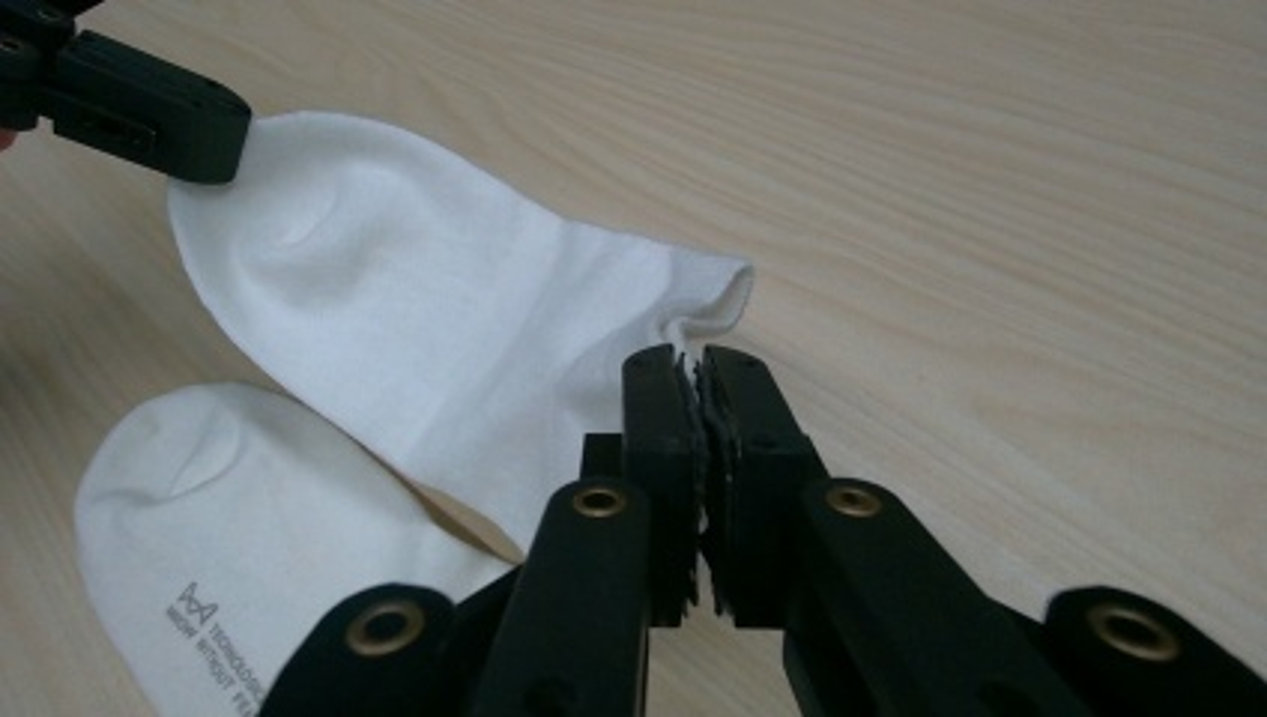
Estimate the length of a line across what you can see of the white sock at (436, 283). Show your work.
Real size: about 8.1 cm
Edge pixels: (348, 432), (498, 180)
Apparent size = sqrt((498 - 348)^2 + (432 - 180)^2) = 293 px
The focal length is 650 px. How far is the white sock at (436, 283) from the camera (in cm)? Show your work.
Distance = focal length * real size / apparent size = 650 * 8.1 / 293 = 18.0 cm
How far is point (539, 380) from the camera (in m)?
0.160
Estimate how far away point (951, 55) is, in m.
0.263
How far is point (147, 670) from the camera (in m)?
0.171
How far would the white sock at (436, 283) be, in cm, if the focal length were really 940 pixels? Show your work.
Distance = focal length * real size / apparent size = 940 * 8.1 / 293 = 26.0 cm
